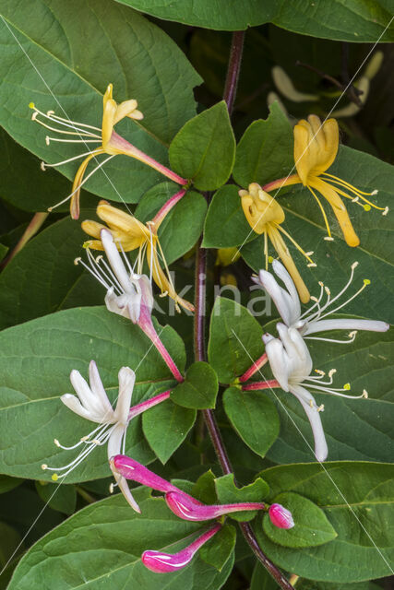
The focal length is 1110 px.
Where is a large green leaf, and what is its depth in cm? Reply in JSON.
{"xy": [205, 148], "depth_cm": 27.2}
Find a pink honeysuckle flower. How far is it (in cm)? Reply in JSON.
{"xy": [127, 293], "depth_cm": 26.4}
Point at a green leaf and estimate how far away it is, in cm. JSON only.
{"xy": [232, 339], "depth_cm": 27.0}
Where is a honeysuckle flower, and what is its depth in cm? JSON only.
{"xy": [97, 137], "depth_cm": 28.1}
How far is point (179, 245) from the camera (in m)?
0.275
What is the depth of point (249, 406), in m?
0.270
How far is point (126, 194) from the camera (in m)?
0.282
